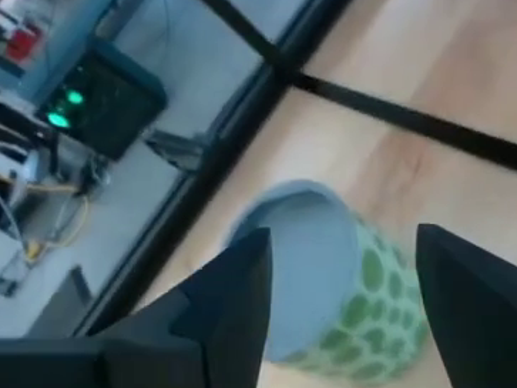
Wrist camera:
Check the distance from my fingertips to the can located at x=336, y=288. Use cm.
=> roughly 3.9 cm
